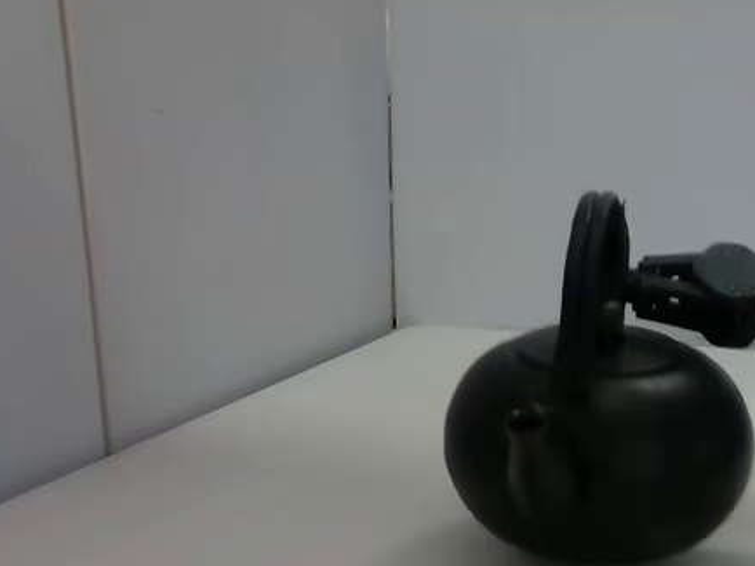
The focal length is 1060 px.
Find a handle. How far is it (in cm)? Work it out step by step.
Location: (597, 258)
Opposite edges: (582, 392), (606, 193)
Size in pixels = √((606 - 582)² + (392 - 193)²) = 200 px
Real size ≈ 8.0 cm
Distance = focal length · real size / size in pixels = 1060 · 8.0 / 200 = 42.4 cm
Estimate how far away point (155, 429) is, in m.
0.715
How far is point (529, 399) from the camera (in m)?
0.434
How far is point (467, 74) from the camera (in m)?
0.910
